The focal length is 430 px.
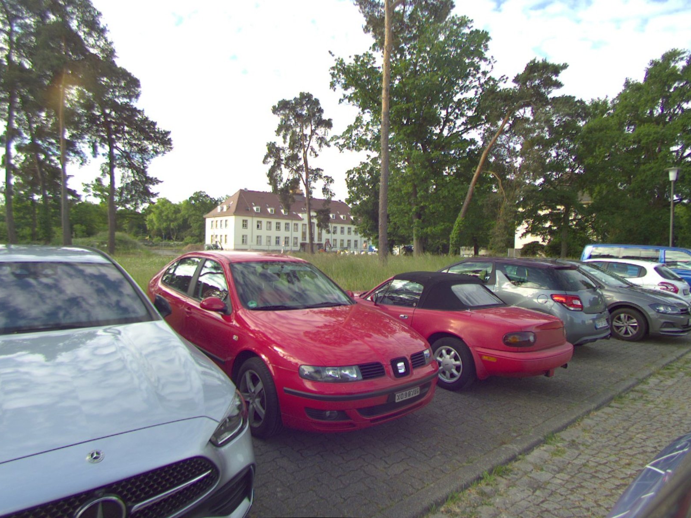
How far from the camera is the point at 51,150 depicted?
1757 inches

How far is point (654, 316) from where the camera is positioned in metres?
8.24

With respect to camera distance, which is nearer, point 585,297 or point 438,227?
point 585,297

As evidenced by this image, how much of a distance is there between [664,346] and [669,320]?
63cm

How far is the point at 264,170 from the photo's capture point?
54.3 m

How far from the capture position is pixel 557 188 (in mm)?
48321

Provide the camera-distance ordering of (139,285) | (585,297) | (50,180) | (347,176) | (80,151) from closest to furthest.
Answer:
1. (139,285)
2. (585,297)
3. (80,151)
4. (50,180)
5. (347,176)

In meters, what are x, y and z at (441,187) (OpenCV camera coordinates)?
(10.71, -7.80, 49.22)

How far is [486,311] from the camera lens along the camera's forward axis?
4969 mm

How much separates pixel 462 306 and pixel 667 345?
17.2ft

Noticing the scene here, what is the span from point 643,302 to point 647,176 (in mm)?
57568

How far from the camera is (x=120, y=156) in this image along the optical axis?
43910 millimetres

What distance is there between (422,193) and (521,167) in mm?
10034

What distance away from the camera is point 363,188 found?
72381 millimetres

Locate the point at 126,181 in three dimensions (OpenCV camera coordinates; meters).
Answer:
(-23.21, -7.86, 43.73)

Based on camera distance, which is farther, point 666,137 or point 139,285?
point 666,137

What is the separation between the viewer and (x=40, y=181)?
40.9m

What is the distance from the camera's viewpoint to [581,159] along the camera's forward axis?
169 ft

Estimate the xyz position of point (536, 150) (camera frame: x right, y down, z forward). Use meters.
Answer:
(17.50, -9.65, 40.89)

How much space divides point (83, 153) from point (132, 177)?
16.4 ft

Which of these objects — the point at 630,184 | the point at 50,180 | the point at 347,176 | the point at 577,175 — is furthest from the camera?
the point at 347,176

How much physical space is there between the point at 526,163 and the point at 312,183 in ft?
90.1

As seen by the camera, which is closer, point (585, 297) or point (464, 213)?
point (585, 297)
